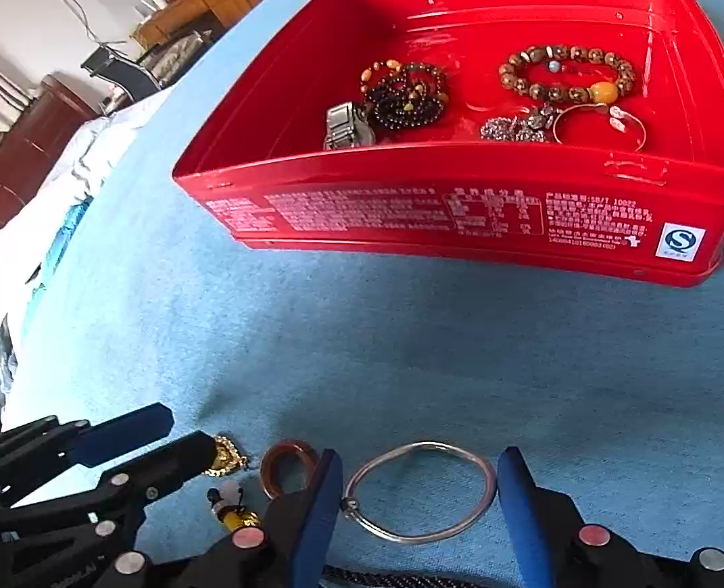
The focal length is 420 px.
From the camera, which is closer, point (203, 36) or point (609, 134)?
point (609, 134)

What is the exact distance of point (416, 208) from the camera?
0.484 ft

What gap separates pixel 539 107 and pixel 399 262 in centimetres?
11.6

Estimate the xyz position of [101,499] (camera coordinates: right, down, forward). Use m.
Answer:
(-0.088, 0.061, 0.104)

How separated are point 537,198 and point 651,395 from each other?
7.7 cm

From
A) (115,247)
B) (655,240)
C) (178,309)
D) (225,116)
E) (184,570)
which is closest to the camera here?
(184,570)

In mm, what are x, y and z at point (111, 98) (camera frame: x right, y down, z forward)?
(-1793, -1424, 2322)

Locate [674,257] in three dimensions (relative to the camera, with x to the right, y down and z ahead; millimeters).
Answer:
(104, -16, 113)

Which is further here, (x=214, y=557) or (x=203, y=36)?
(x=203, y=36)

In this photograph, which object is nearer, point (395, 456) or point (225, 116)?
point (395, 456)

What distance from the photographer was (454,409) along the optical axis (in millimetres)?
140

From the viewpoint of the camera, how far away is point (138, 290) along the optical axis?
0.271 m

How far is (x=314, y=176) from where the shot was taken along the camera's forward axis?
0.148 meters

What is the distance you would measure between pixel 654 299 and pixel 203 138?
22.4cm

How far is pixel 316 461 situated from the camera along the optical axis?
15.0cm

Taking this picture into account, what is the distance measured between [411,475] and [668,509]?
0.297ft

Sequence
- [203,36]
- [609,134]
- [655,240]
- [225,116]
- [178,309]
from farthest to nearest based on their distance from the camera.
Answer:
[203,36]
[178,309]
[225,116]
[609,134]
[655,240]

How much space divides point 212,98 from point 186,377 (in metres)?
0.322

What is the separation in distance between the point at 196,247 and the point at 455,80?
0.193 meters

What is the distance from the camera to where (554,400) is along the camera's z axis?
127 millimetres

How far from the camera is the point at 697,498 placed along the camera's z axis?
8.8 centimetres

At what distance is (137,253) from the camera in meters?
0.297

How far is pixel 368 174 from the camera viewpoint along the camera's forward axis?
0.452 ft
